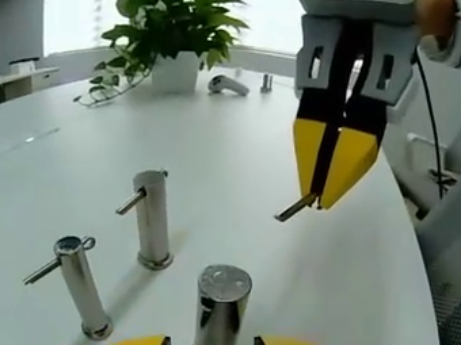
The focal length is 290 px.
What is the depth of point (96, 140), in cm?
41.3
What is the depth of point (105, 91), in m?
0.752
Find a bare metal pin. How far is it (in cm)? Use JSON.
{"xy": [220, 315], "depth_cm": 10.1}
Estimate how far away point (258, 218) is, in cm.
25.6
